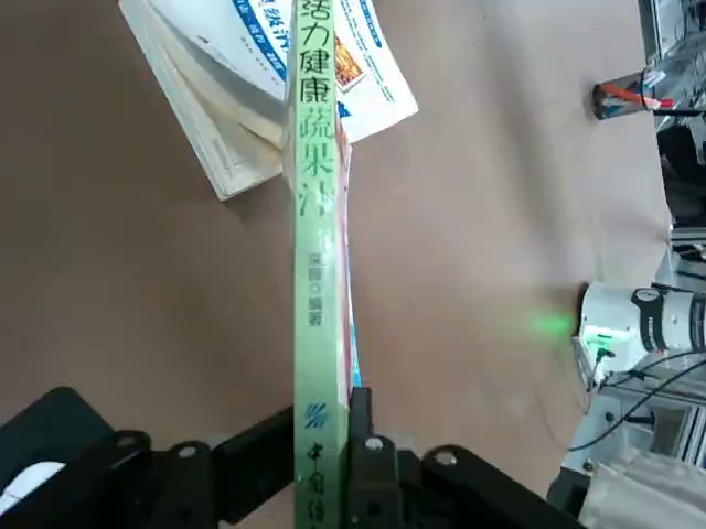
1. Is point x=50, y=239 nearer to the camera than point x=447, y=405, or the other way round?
Point x=50, y=239.
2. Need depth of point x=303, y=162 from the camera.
111 mm.
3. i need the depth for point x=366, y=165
507 mm.
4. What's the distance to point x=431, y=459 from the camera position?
104 mm.
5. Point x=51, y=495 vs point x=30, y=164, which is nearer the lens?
Point x=51, y=495.
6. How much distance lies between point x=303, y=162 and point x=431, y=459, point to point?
81 mm.
